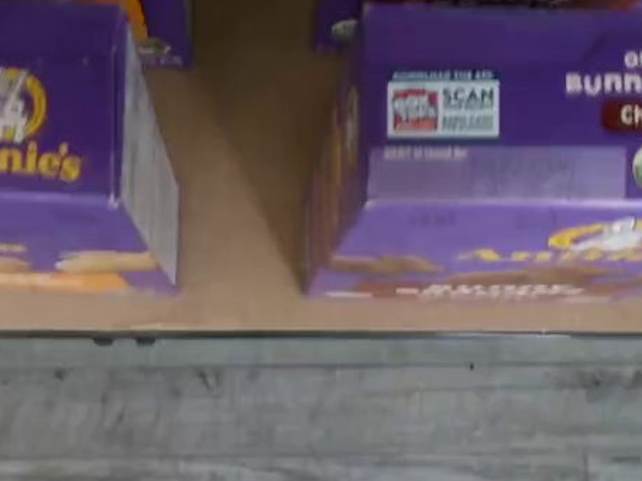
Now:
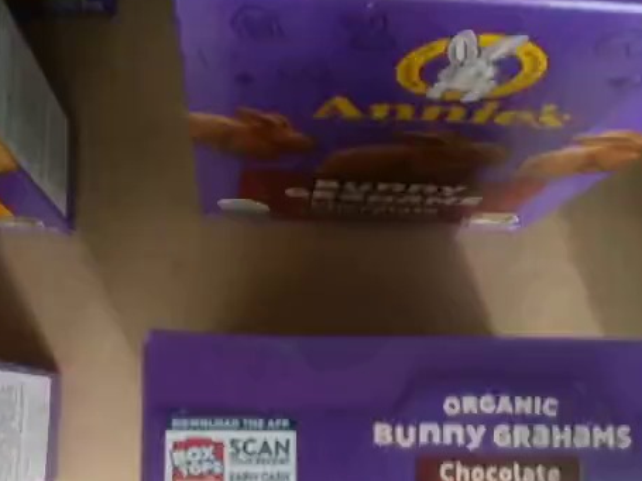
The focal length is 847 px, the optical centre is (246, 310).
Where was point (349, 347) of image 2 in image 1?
[539, 19]
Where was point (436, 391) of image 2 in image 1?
[618, 47]
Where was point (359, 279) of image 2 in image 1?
hidden
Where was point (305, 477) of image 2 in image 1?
[506, 120]
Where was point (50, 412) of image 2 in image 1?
[177, 224]
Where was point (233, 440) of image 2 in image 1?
[445, 89]
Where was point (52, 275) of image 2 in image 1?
[171, 108]
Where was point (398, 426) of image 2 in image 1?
[586, 76]
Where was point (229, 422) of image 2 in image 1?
[442, 74]
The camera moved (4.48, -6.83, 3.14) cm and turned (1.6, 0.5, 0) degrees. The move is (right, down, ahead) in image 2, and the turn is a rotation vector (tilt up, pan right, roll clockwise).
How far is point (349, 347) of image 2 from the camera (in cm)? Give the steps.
In image 1: (539, 19)
Lens distortion: small
Without the rotation = (539, 19) rotated by (-1.6, -0.5, 0) degrees = (528, 46)
Disparity in y = 46 - 347 = -301 px
Pixels from centre = 46 - 310 = -264 px
Depth = (focal length * move down - pixels from centre * move ahead) / disparity = (847 * (-6.83) - (-264) * 3.14) / (-301) = (-5785.01 - (-828.96)) / (-301) = -4956.05 / (-301) = 16.5 cm
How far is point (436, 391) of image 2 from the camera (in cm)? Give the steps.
In image 1: (618, 47)
Lens distortion: small
Without the rotation = (618, 47) rotated by (-1.6, -0.5, 0) degrees = (606, 74)
Disparity in y = 74 - 391 = -317 px
Pixels from centre = 74 - 310 = -236 px
Depth = (focal length * move down - pixels from centre * move ahead) / disparity = (847 * (-6.83) - (-236) * 3.14) / (-317) = (-5785.01 - (-741.04)) / (-317) = -5043.97 / (-317) = 15.9 cm
